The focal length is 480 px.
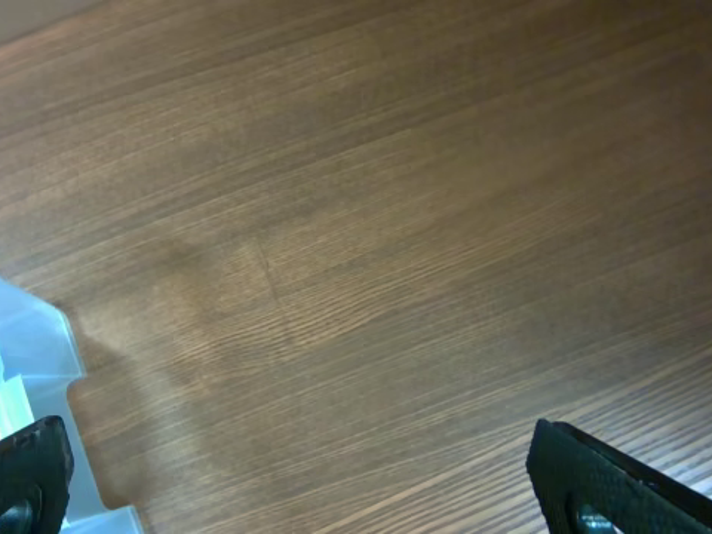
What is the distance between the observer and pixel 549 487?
93 mm

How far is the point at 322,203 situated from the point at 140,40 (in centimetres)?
24.1

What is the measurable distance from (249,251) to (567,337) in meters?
0.254

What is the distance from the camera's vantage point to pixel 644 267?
39.6cm

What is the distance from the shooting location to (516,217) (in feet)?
1.321

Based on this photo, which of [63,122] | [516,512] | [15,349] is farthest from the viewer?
[63,122]

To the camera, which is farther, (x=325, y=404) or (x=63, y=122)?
(x=63, y=122)

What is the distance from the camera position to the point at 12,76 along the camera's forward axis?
418mm

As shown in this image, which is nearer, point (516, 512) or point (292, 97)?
point (516, 512)

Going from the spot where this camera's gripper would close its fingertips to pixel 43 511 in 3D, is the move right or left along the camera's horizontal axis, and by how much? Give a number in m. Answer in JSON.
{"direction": "left", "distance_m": 0.046}

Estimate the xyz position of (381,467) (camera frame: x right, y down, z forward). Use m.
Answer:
(0.018, 0.144, 0.349)

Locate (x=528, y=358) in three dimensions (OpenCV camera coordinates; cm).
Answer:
(12.8, 6.8, 37.4)

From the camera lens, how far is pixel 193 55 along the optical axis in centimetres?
43.2

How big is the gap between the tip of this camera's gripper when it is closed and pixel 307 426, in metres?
0.273

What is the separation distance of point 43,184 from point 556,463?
445 millimetres

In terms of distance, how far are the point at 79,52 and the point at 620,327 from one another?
1.722 feet

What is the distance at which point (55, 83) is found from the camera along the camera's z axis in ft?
1.373

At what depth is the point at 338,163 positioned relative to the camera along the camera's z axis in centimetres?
40.9

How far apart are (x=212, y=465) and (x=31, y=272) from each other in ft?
0.712

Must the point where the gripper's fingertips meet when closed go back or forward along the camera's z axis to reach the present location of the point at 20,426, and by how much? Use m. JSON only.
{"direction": "forward", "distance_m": 0.140}

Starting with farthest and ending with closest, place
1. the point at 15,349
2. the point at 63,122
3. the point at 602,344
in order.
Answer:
the point at 63,122, the point at 602,344, the point at 15,349

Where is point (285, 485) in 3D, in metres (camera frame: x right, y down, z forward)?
(-0.051, 0.157, 0.342)

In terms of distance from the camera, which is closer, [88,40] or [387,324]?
[387,324]

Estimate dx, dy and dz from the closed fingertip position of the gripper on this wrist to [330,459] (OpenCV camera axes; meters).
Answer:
(-0.010, 0.105, 0.254)

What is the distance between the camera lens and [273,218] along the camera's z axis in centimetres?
39.3

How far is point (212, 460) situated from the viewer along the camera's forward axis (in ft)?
1.128

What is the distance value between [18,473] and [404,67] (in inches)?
17.04
